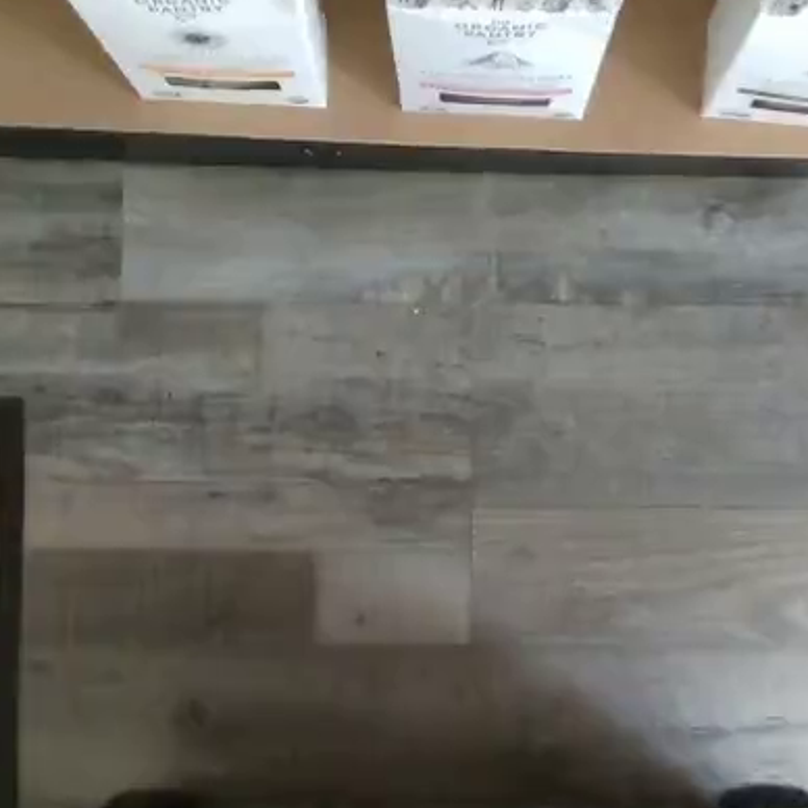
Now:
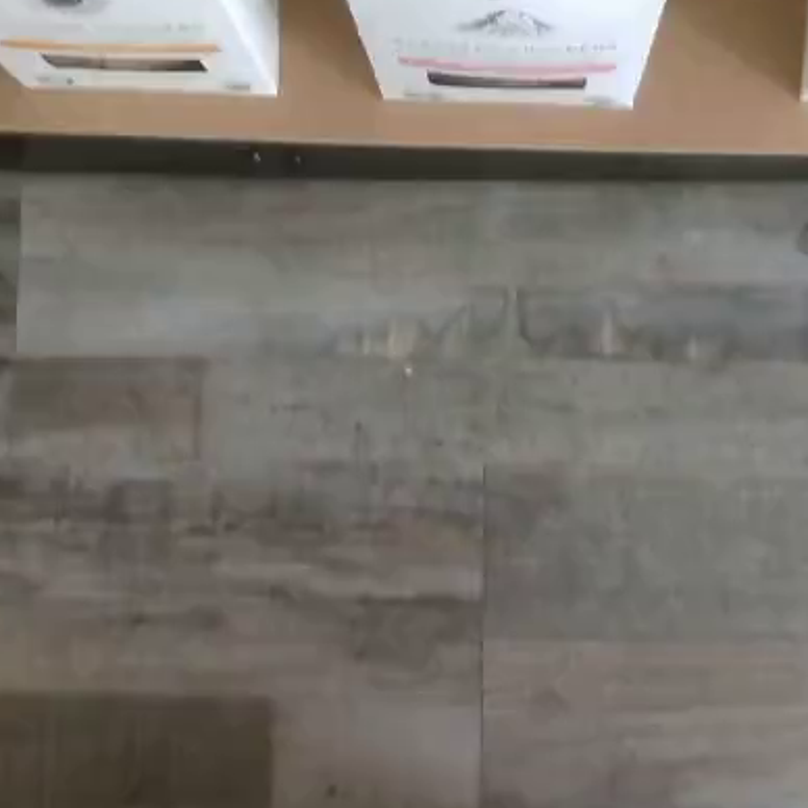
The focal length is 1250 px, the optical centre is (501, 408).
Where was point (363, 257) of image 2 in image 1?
[382, 227]
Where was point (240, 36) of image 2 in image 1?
[310, 66]
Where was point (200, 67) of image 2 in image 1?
[277, 87]
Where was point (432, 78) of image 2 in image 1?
[441, 97]
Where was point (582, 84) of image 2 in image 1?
[546, 102]
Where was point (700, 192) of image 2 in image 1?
[631, 182]
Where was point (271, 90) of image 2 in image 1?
[322, 103]
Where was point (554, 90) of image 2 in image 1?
[527, 106]
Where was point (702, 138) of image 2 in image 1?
[632, 141]
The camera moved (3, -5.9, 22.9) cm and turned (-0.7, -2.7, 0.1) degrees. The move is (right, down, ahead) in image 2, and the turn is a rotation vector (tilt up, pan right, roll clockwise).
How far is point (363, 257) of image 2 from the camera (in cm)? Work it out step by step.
Match in image 1: (382, 227)
Lens distortion: small
With the camera's turn undone = (382, 227) rotated by (0.7, 2.7, -0.1) degrees = (441, 212)
Parallax in x = 441 - 363 = 78 px
Pixels from centre = 441 - 501 = -60 px
Depth = (focal length * move right - pixels from centre * move ahead) / parallax = (1250 * 3 - (-60) * 22.9) / 78 = (3750 - (-1374)) / 78 = 5124 / 78 = 65.7 cm
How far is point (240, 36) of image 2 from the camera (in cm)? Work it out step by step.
Match in image 1: (310, 66)
Lens distortion: small
With the camera's turn undone = (310, 66) rotated by (0.7, 2.7, -0.1) degrees = (369, 52)
Parallax in x = 369 - 240 = 129 px
Pixels from centre = 369 - 501 = -132 px
Depth = (focal length * move right - pixels from centre * move ahead) / parallax = (1250 * 3 - (-132) * 22.9) / 129 = (3750 - (-3022.8)) / 129 = 6772.8 / 129 = 52.5 cm
